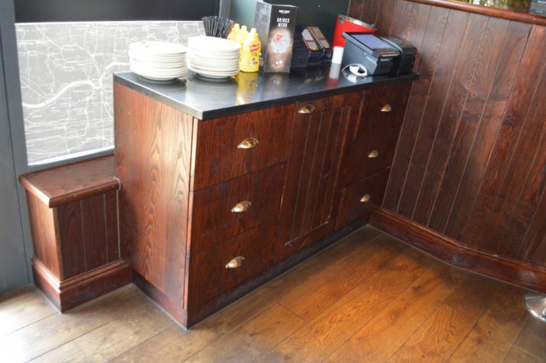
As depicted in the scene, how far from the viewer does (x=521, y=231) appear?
226cm

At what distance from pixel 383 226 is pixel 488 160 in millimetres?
701

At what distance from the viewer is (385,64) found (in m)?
2.18

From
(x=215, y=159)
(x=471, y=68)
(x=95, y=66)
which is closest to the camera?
(x=215, y=159)

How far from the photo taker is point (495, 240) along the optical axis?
2336 mm

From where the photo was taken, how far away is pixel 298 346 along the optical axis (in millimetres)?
1772

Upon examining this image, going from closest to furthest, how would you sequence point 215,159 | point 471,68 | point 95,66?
1. point 215,159
2. point 95,66
3. point 471,68

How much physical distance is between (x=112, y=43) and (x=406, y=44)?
139 cm

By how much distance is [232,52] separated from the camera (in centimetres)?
174

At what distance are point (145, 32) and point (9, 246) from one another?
1019 millimetres

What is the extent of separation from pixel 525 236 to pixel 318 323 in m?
1.16

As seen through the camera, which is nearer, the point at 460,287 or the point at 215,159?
the point at 215,159

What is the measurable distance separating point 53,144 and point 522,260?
2233mm

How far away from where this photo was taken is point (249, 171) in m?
1.69

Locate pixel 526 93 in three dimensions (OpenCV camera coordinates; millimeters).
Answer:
(1145, -399, 2073)

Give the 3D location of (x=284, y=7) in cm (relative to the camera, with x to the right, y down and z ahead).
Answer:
(5, -72, 190)

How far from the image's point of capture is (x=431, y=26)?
7.43 feet

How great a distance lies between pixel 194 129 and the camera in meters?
1.45

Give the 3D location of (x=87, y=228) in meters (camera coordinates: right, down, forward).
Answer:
(-0.72, 0.18, 1.78)

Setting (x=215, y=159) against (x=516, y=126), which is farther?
(x=516, y=126)

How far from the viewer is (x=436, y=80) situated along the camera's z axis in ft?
7.61

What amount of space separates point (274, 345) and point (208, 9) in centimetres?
151

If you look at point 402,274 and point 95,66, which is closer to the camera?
point 95,66
